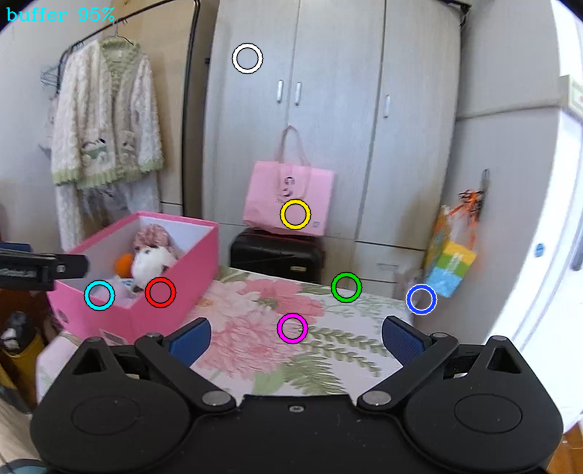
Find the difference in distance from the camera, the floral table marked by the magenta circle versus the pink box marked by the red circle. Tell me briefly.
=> 9.8cm behind.
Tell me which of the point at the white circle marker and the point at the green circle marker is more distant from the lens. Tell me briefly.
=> The point at the green circle marker lies farther out.
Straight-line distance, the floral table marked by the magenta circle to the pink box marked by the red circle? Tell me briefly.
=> ~21.0cm
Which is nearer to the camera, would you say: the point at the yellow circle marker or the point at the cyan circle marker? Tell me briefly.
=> The point at the cyan circle marker is nearer the lens.
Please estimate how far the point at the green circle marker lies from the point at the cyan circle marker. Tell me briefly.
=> Approximately 107.2cm.
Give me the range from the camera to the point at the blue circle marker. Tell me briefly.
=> 112.8cm or so.
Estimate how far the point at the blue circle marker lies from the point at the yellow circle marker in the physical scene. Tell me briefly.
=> approx 67.9cm
